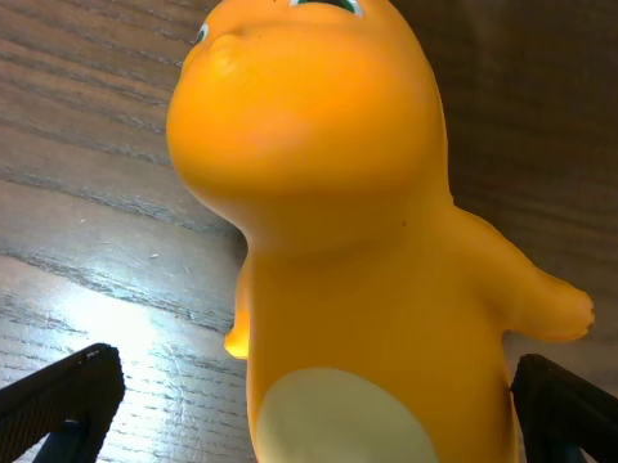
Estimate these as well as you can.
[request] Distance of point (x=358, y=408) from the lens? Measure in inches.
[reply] 3.4
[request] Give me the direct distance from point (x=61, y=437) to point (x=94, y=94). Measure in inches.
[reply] 4.0
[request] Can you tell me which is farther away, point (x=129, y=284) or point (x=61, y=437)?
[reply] point (x=129, y=284)
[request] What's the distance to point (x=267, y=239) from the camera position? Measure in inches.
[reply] 3.6
